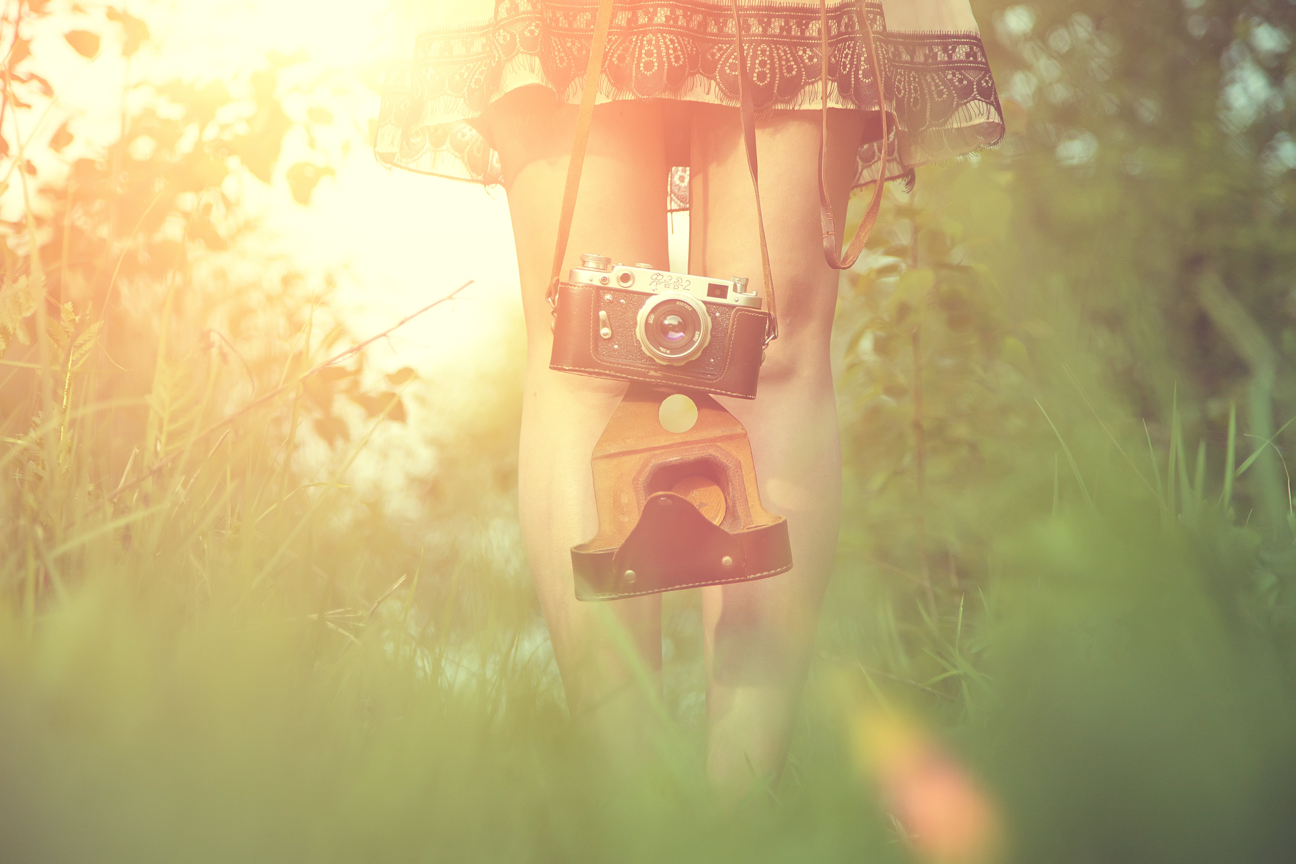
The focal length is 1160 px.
The camera lens at x=673, y=329 — how wide is it in reality?
A) 22.2 centimetres
B) 4.8 centimetres
C) 47.6 centimetres
D) 10.3 centimetres
B
Estimate the actual length of the vintage camera at x=658, y=328.
A) 26.4 centimetres
B) 13.7 centimetres
C) 7.1 centimetres
D) 50.8 centimetres
B
Straight-line distance, the vintage camera at x=658, y=328 to the camera lens at x=673, y=329, in cm?
0.9 centimetres
What's the depth of the camera lens at x=673, y=329 in this frame?
A) 195.8 centimetres
B) 313.7 centimetres
C) 122.2 centimetres
D) 76.2 centimetres
D
